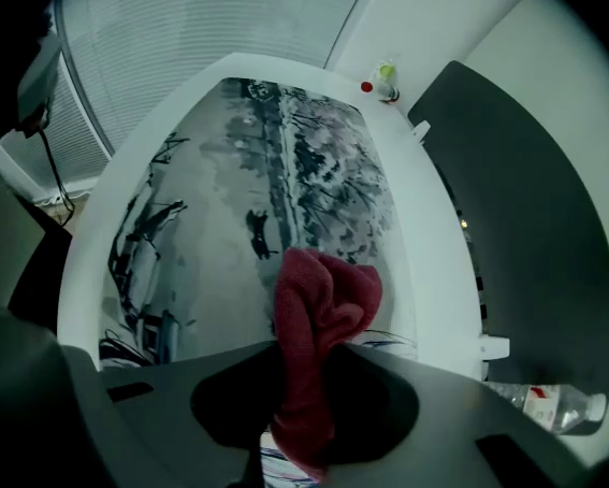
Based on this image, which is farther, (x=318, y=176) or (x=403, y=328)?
(x=318, y=176)

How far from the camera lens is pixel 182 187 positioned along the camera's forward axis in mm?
130

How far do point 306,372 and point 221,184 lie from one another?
0.166 m

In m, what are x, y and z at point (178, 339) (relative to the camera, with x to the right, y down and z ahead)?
(-0.090, 0.066, 0.088)

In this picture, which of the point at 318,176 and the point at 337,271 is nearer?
the point at 337,271

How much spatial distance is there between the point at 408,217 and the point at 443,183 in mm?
238

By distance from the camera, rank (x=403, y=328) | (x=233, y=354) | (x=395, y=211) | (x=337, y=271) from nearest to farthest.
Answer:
(x=233, y=354), (x=337, y=271), (x=403, y=328), (x=395, y=211)

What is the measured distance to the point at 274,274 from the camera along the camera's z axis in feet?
0.411

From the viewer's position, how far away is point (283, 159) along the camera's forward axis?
17.5 centimetres

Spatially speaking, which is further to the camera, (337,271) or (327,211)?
(327,211)

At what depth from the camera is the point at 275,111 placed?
21.4cm

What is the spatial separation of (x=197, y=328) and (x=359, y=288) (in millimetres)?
116

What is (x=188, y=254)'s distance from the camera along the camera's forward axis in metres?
0.112

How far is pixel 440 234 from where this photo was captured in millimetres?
221

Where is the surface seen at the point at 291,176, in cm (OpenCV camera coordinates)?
(-1.4, -7.2, 16.8)

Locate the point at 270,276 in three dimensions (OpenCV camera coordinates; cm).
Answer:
(-2.7, 2.5, 12.4)

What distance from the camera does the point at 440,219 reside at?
0.781 feet

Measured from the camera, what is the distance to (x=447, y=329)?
0.513 feet

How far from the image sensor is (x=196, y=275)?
108 mm

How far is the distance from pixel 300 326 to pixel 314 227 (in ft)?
0.305

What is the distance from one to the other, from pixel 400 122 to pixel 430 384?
591mm

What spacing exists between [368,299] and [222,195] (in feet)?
0.484

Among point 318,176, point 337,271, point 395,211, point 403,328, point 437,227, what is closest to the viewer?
point 337,271
